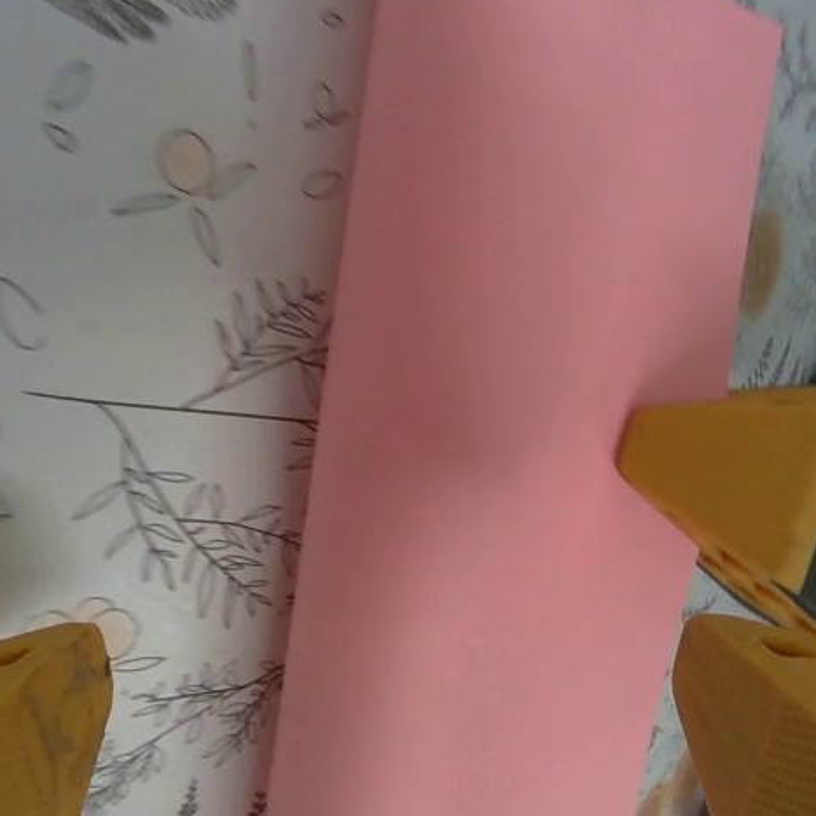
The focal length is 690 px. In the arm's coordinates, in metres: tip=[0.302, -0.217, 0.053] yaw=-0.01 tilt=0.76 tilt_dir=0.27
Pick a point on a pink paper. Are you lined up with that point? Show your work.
Pink paper: pixel (561, 126)
Spot straight below the gripper: (228, 548)
Offset right in the picture: about 0.058 m
Offset up in the picture: about 0.073 m
Picture right, in the arm's axes = (cos(yaw), sin(yaw)) = (cos(-0.01), sin(-0.01)) = (1.000, -0.010)
Picture up, in the arm's axes = (-sin(yaw), cos(yaw)) = (0.010, 1.000)
Move = offset right * picture right + offset up * picture up = 0.058 * (1.000, -0.010) + 0.073 * (0.010, 1.000) = (0.059, 0.072) m
Goal = tip + move = (0.302, -0.217) + (0.059, 0.072) = (0.361, -0.145) m
Distance to move = sqrt(0.059^2 + 0.072^2) = 0.093 m
Lined up (within 0.02 m)? 0.093 >= 0.02, so no
